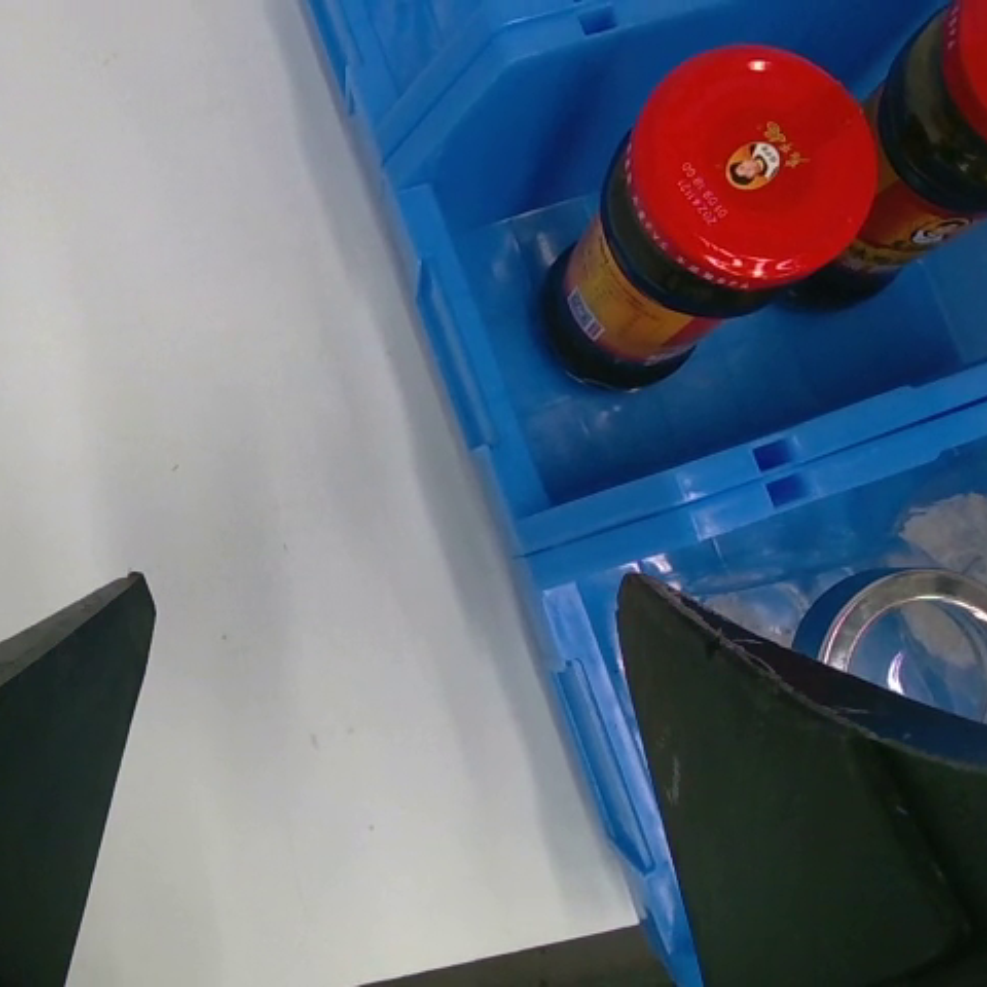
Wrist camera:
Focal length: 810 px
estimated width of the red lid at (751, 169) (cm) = 7
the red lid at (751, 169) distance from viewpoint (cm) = 21
